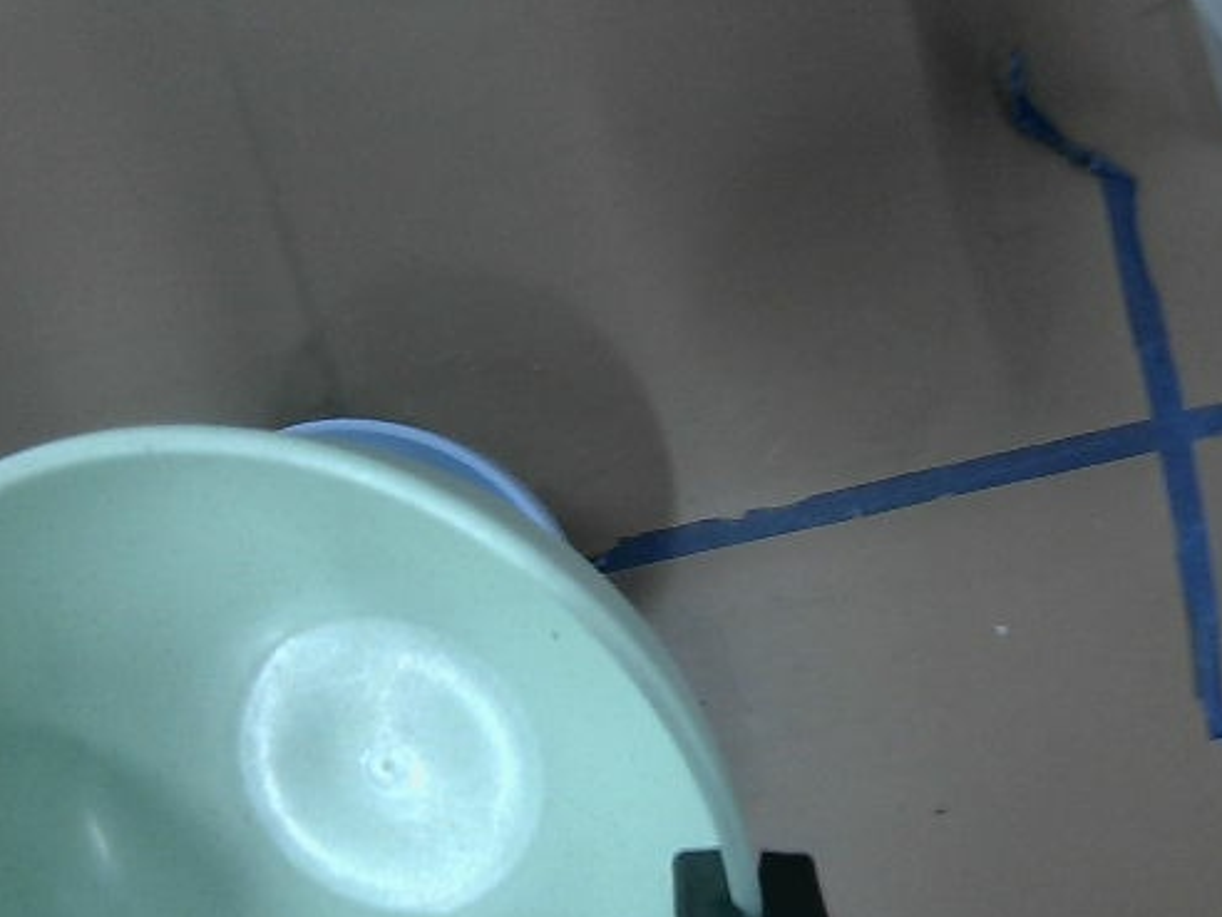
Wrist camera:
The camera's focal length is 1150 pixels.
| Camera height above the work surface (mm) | 358 |
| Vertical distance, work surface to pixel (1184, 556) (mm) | 0 |
